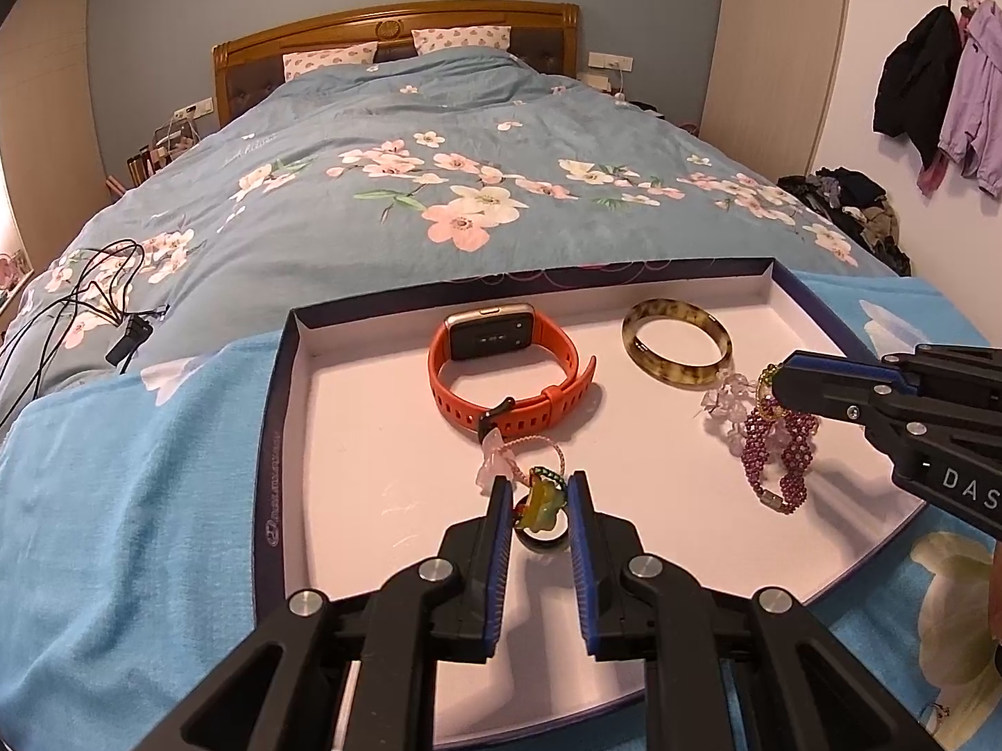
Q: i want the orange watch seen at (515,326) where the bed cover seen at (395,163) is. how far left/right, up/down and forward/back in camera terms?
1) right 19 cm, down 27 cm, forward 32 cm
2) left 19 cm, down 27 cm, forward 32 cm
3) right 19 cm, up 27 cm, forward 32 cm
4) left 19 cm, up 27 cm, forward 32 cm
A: 4)
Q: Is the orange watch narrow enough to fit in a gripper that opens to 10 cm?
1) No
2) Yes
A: 2)
